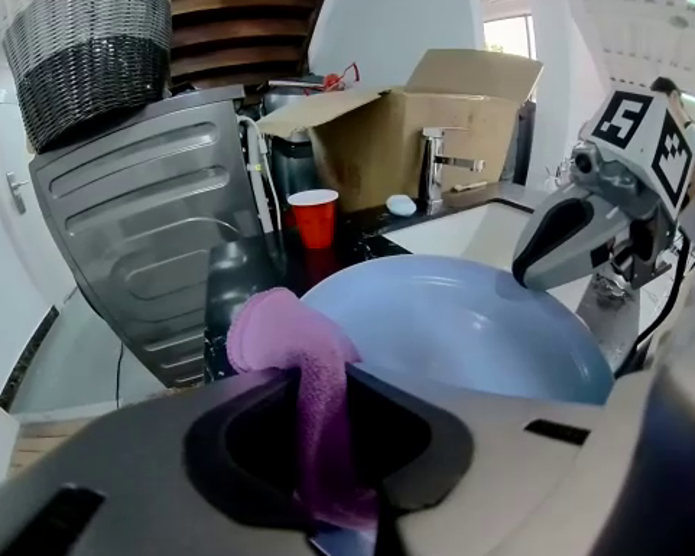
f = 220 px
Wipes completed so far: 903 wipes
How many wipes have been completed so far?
903 wipes

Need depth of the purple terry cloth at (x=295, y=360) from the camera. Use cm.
In camera coordinates, the purple terry cloth at (x=295, y=360) has a depth of 9.1 centimeters.

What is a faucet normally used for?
Dispensing water

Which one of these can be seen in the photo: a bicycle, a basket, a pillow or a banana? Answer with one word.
Basket

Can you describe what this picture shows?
A gripper holds a purple cloth near a large light-blue dish by a sink, with a second gripper, a red cup, a cardboard box and a wicker basket also in view.

